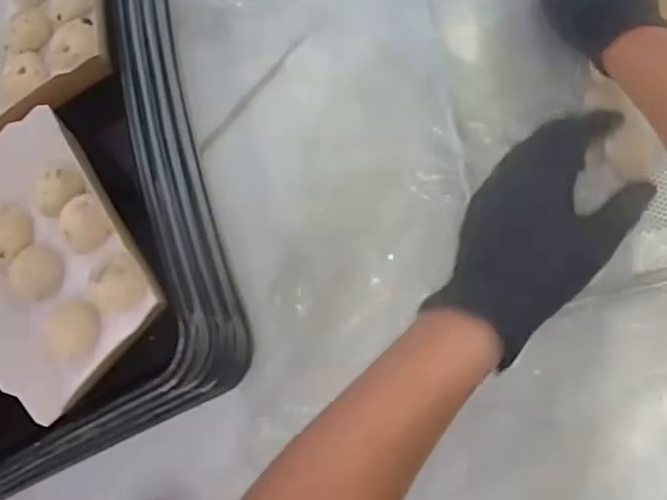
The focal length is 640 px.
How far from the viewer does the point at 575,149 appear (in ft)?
1.11

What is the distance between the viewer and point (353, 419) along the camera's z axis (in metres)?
0.30

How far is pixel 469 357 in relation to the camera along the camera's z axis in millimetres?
303

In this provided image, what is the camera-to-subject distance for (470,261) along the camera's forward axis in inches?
13.31

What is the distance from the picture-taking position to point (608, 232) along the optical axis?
31.4cm

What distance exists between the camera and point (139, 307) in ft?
1.20

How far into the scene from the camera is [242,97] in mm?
550

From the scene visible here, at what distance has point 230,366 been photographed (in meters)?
0.45

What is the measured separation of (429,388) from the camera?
0.978 feet
